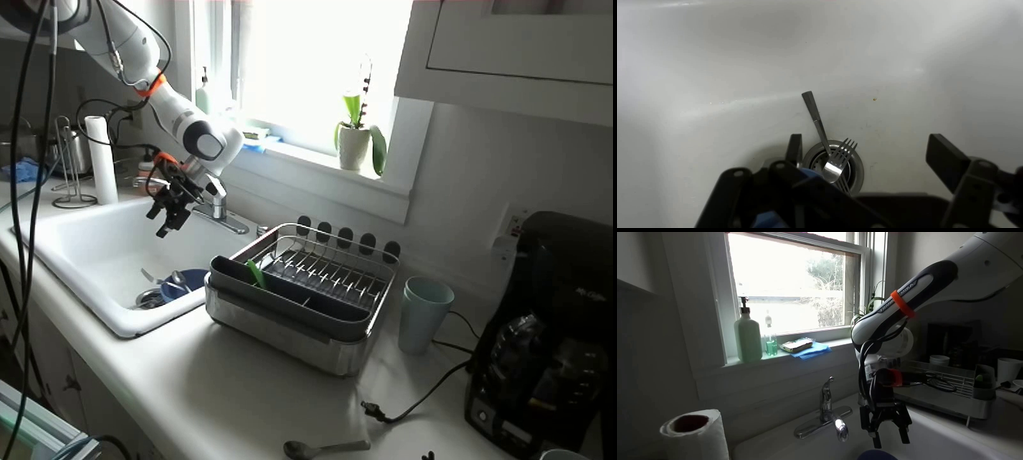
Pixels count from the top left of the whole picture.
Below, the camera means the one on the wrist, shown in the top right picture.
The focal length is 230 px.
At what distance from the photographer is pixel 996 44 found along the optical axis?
0.367 m

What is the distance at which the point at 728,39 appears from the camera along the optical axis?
0.960ft

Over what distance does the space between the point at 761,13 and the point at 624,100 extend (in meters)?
0.199

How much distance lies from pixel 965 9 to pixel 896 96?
0.178m

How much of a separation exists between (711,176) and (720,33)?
8.55 inches

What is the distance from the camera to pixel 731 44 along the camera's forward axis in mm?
300

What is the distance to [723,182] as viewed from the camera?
3.99 inches

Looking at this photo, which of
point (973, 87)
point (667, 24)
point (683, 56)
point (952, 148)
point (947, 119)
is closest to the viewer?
point (952, 148)

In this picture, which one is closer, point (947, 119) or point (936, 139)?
point (936, 139)

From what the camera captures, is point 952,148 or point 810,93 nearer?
point 952,148

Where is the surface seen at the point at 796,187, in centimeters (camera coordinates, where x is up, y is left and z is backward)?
(-2.9, 1.0, -9.3)

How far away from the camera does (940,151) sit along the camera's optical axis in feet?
0.468

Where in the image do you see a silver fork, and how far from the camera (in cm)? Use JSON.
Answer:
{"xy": [837, 162], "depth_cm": 41.7}

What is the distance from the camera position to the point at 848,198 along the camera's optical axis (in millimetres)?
86

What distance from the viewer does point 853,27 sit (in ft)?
1.123

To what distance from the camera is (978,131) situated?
0.427 meters

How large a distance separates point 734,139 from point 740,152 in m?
0.026

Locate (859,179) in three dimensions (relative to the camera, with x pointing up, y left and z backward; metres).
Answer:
(-0.112, -0.069, -0.412)
